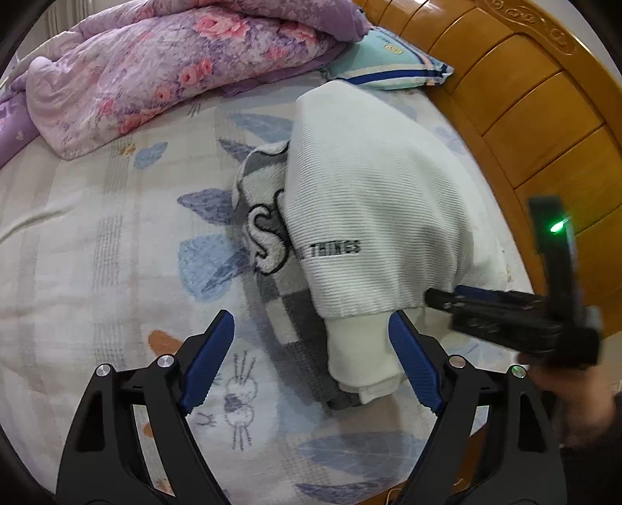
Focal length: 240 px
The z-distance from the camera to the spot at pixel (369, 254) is 18.3 centimeters.
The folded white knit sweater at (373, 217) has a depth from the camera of 18.3 centimeters.
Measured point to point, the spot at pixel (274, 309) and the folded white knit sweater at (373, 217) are 13.0 centimeters apart.
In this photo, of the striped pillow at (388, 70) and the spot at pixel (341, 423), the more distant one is the striped pillow at (388, 70).
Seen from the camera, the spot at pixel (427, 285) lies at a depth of 20.9 centimeters.
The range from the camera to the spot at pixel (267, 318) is 28.1 centimeters.
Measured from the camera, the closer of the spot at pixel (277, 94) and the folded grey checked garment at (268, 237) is the folded grey checked garment at (268, 237).
